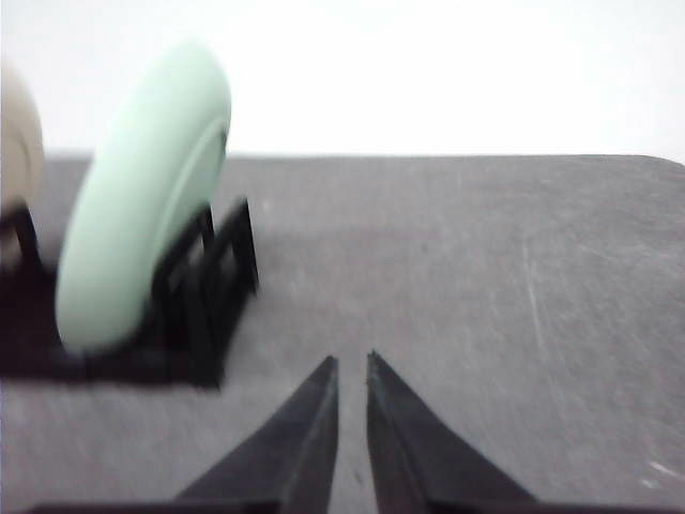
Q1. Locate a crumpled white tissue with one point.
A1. not visible

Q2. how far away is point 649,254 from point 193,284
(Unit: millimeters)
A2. 403 millimeters

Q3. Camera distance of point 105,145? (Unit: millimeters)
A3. 221 millimeters

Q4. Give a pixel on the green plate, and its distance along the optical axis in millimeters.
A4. 142,193, 229 millimeters

